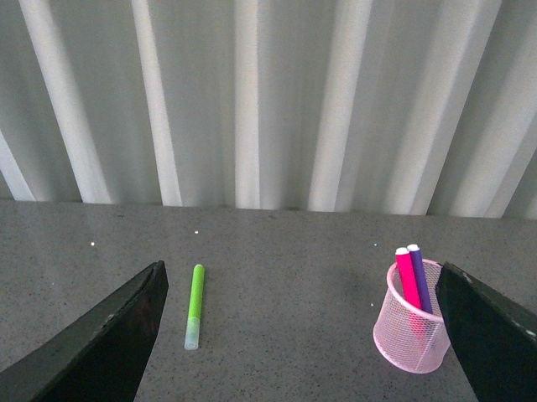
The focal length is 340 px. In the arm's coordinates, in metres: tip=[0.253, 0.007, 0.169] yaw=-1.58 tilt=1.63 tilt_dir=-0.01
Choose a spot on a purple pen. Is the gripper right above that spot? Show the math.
Purple pen: pixel (414, 250)
Going straight down, the gripper lands: below the image
Error right in the image ~ 0.160 m
Error up in the image ~ 0.230 m
Image right, in the arm's axes = (cos(yaw), sin(yaw)) = (cos(-1.58), sin(-1.58)) = (-0.009, -1.000)
Image up, in the arm's axes = (-sin(yaw), cos(yaw)) = (1.000, -0.009)
Move = error right * image right + error up * image up = 0.160 * (-0.009, -1.000) + 0.230 * (1.000, -0.009) = (0.229, -0.162) m
Goal = tip + move = (0.253, 0.007) + (0.229, -0.162) = (0.482, -0.155) m
Length of the move = sqrt(0.229**2 + (-0.162)**2) = 0.281 m
Lined up (within 0.02 m)? 0.281 >= 0.02, so no
